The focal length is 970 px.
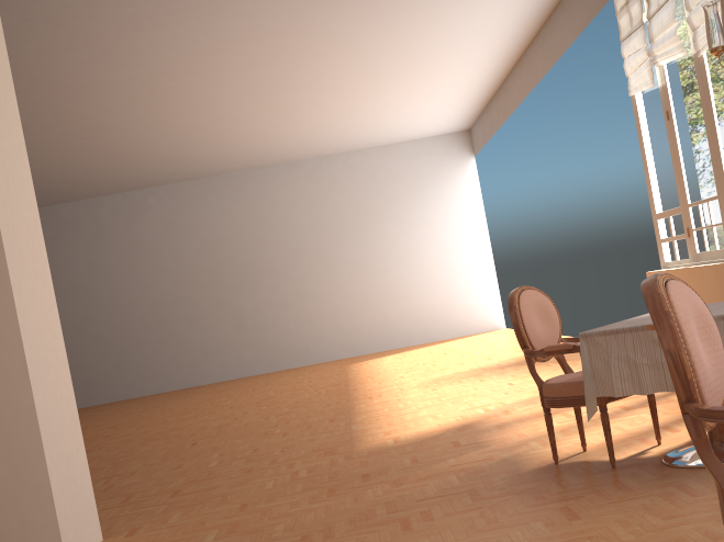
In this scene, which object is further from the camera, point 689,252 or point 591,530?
point 689,252

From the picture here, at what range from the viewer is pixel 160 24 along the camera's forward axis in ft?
31.4

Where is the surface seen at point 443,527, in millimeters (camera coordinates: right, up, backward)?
(344, -1084, -4059)

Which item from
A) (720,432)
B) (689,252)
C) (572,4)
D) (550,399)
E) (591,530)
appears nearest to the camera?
(591,530)

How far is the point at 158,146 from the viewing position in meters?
15.4

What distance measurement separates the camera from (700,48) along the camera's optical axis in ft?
23.8

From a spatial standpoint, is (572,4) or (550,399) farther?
(572,4)

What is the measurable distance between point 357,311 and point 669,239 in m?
11.0

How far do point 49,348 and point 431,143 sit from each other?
1501 cm

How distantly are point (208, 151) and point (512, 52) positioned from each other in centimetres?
571

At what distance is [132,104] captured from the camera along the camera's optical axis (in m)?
12.5

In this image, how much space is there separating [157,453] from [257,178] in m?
11.1

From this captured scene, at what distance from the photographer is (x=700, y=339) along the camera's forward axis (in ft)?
7.99

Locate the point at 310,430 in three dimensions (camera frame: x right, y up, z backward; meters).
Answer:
(-0.45, -1.38, -8.35)

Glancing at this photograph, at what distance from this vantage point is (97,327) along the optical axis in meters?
19.1

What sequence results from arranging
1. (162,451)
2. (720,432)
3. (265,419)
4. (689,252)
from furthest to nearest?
(265,419) > (162,451) > (689,252) > (720,432)

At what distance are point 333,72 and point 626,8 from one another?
4.88 meters

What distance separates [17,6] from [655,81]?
5.46 m

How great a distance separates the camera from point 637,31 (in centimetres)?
852

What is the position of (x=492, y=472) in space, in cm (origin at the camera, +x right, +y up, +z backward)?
(68, -105, -504)

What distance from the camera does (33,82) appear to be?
10.7 metres

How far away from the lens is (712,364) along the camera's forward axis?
8.00 ft

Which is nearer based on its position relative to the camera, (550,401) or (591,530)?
(591,530)
